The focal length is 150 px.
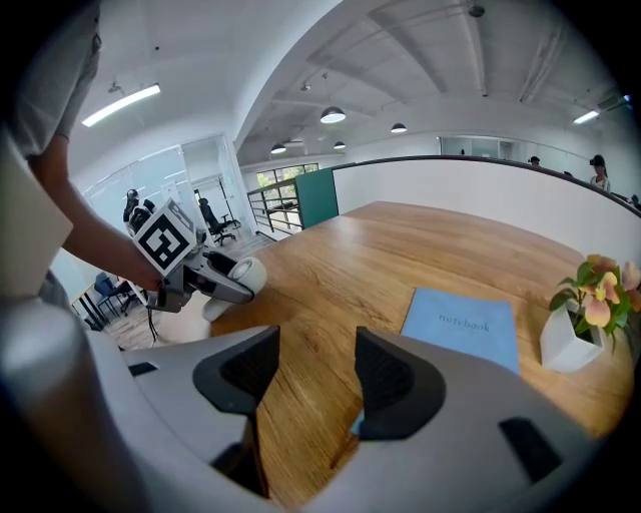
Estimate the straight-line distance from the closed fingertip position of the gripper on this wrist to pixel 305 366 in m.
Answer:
0.10

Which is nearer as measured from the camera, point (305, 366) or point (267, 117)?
point (305, 366)

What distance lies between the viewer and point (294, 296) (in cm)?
26.7

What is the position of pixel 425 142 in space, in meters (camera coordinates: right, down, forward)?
(3.613, -3.838, 3.924)

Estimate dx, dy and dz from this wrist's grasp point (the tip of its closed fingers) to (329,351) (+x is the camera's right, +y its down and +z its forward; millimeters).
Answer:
(17, 70, 63)

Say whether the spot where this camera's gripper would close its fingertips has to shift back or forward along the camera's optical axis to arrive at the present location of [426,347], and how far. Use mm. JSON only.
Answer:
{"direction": "back", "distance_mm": 46}

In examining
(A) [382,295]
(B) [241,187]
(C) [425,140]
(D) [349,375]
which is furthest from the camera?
(C) [425,140]

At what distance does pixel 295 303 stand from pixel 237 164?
3660 millimetres

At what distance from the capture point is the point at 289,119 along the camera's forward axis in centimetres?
400.6

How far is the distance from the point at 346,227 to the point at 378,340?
46.6 centimetres

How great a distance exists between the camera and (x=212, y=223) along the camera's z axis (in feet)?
9.55

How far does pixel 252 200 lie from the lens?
11.239ft

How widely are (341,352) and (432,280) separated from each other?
205mm

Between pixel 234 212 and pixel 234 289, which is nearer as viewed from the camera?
pixel 234 289

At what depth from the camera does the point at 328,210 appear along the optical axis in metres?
1.24

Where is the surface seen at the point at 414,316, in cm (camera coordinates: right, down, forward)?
(12.8, 8.7, 17.9)

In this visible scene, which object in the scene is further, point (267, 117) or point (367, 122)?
point (367, 122)

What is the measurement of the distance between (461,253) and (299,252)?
409 millimetres

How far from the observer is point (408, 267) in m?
0.28

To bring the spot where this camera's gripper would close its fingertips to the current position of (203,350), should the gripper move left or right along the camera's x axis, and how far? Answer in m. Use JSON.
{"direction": "left", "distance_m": 0.045}

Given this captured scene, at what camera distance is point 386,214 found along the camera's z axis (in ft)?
1.91

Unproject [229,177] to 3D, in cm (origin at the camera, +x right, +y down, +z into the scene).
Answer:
(-220.7, -181.6, 309.5)

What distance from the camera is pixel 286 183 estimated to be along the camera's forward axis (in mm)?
1718

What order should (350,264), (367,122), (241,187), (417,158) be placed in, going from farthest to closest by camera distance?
(367,122), (241,187), (417,158), (350,264)

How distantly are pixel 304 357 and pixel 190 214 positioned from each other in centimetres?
357.2

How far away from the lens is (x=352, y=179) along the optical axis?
89.1cm

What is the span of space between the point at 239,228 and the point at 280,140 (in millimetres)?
3435
